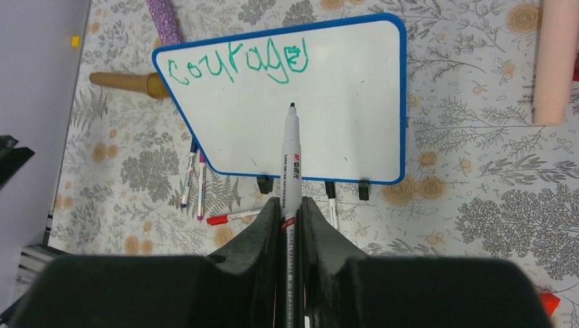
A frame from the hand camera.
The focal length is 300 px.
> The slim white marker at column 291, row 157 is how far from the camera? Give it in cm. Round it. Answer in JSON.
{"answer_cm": 15}
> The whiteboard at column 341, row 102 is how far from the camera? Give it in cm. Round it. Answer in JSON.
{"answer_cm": 33}
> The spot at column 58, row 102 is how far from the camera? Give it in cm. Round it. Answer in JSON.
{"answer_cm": 74}
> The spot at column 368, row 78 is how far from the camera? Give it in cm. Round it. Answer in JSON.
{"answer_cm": 30}
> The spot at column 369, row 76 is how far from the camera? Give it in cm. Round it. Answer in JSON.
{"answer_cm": 30}
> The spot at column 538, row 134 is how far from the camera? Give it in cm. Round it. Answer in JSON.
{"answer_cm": 35}
